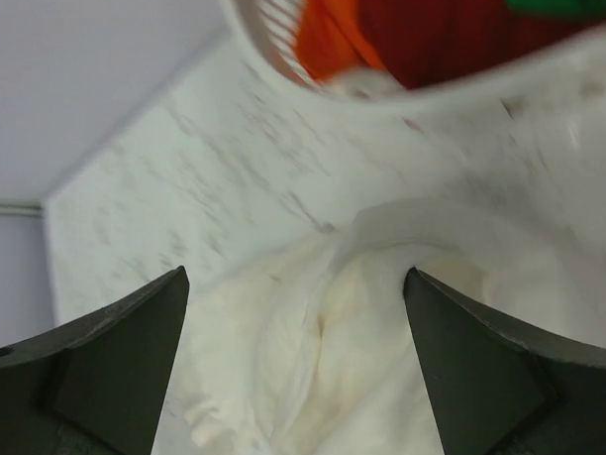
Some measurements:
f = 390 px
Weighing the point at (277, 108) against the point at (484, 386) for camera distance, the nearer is the point at (484, 386).
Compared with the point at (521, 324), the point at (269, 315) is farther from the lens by 0.355 m.
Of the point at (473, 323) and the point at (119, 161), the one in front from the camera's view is the point at (473, 323).
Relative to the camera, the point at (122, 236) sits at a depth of 0.616 m.
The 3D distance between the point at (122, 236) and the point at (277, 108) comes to 0.349 m.
